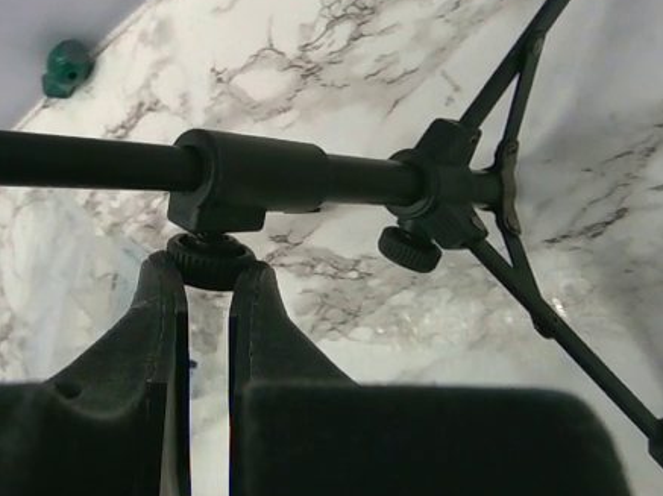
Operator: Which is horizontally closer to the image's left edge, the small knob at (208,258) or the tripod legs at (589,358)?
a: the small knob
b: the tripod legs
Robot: a: the small knob
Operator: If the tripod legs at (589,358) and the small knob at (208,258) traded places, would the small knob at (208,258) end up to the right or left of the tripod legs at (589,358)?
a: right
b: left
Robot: a: right
